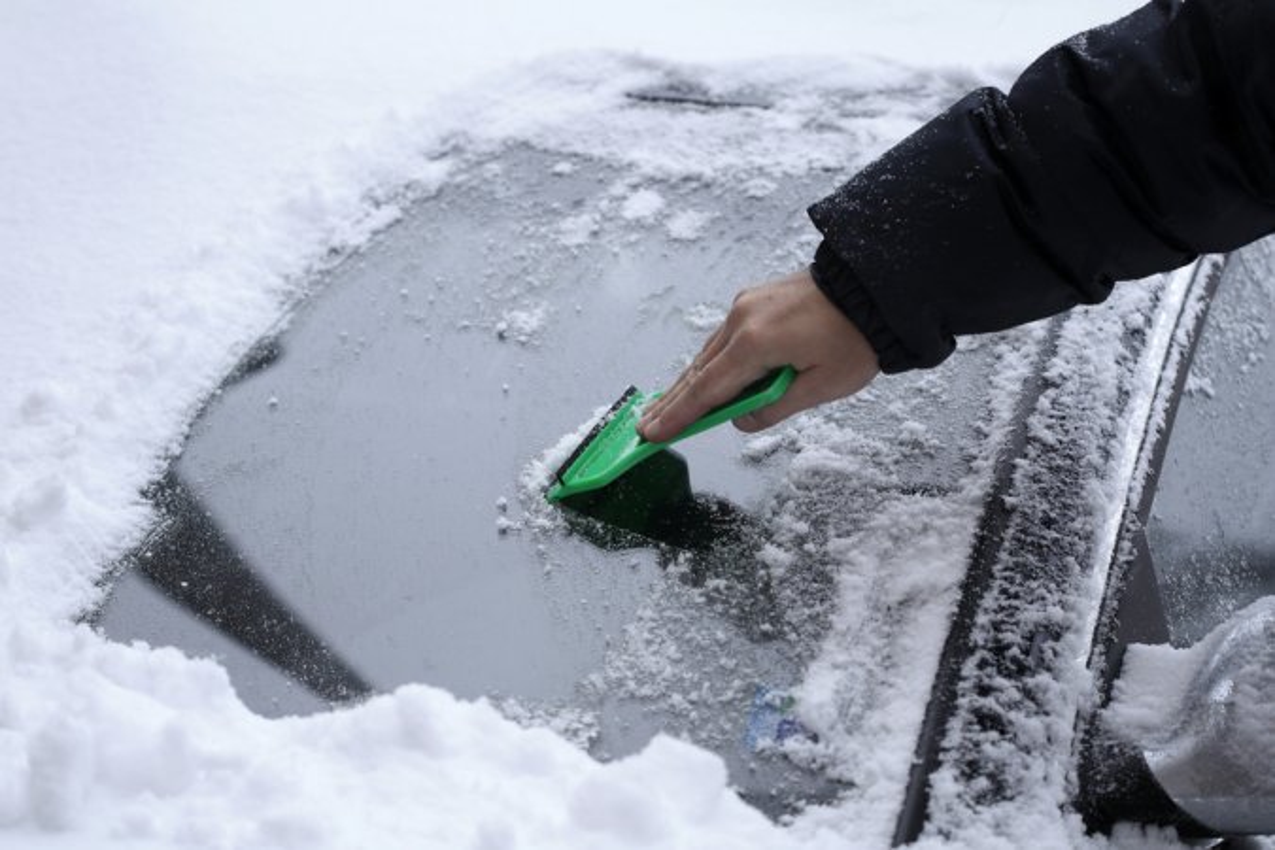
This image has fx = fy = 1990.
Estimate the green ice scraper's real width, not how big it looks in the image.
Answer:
0.08 m
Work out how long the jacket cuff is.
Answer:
0.10 m
